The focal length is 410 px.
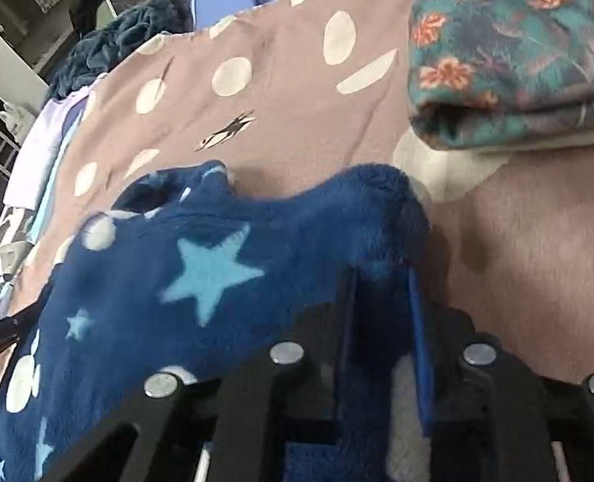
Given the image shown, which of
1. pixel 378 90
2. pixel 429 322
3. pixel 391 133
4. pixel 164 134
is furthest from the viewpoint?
pixel 164 134

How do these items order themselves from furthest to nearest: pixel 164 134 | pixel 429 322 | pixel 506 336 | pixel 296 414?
pixel 164 134, pixel 506 336, pixel 429 322, pixel 296 414

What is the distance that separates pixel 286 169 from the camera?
0.269 metres

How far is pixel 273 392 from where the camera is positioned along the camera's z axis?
0.075 meters

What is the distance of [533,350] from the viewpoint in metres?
0.112

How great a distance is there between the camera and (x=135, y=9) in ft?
3.301

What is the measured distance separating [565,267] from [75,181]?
2.563 feet

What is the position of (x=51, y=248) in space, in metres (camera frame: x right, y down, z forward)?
(-0.432, 0.031, 0.622)

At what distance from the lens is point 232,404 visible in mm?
72

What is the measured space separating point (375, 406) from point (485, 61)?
112 mm

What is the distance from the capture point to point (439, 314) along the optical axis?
3.87 inches

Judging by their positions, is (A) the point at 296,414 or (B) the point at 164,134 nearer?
(A) the point at 296,414

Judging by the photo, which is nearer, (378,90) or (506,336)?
(506,336)

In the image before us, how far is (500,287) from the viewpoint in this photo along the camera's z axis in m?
0.129

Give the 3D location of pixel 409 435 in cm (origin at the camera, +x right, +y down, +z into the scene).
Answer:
(2.6, 5.2, 9.5)

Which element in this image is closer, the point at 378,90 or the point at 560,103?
the point at 560,103

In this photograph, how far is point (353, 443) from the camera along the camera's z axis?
0.098 metres

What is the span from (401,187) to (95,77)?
1.145 m

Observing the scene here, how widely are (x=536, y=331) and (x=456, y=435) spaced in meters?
0.065

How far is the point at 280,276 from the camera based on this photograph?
15.6 centimetres

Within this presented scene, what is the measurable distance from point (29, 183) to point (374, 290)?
1000mm

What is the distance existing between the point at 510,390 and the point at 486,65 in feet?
0.330

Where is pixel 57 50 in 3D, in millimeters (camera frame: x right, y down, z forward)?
(-2130, -1450, 2775)
